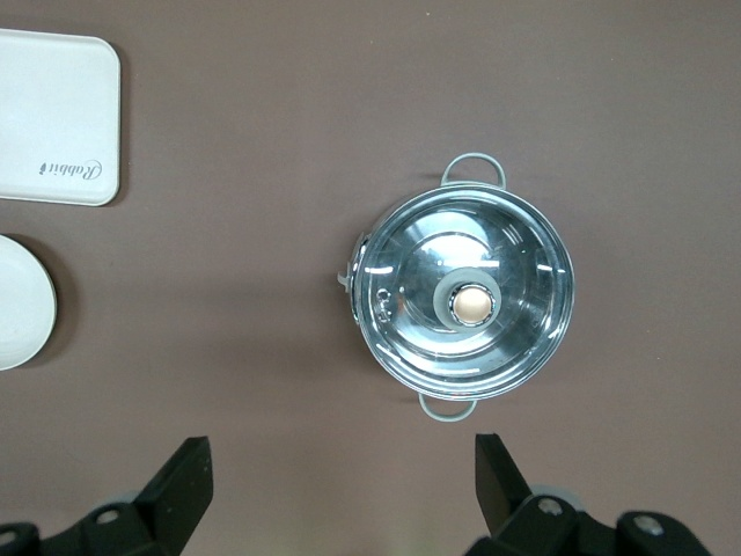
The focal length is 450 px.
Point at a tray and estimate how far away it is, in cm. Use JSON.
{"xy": [51, 116], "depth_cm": 60.6}
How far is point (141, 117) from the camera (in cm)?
60.7
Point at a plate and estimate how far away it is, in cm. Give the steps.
Location: (17, 302)
Edge pixels: (28, 251), (28, 360)
Size in pixels = 360 − 251 = 109 px
Actual size ≈ 15.5 cm
Depth = focal length × actual size / size in pixels = 450 × 15.5 / 109 = 64.0 cm
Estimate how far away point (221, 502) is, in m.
0.673
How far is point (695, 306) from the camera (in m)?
0.618
